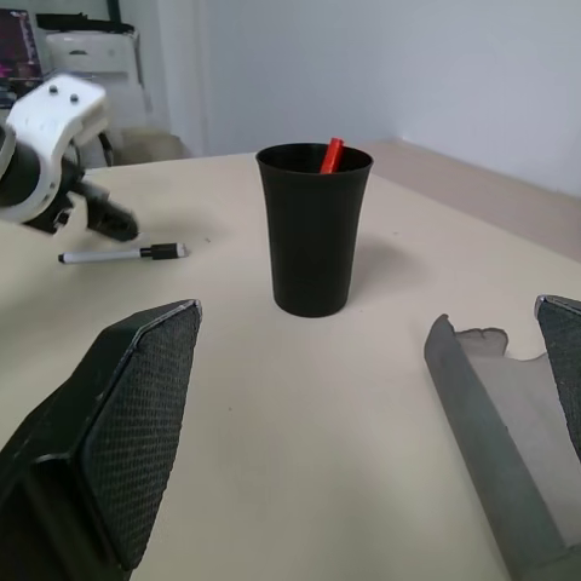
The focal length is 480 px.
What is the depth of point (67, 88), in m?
0.34
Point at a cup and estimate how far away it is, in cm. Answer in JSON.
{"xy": [312, 279], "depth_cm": 32.8}
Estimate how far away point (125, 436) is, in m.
0.07
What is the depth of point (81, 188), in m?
0.36
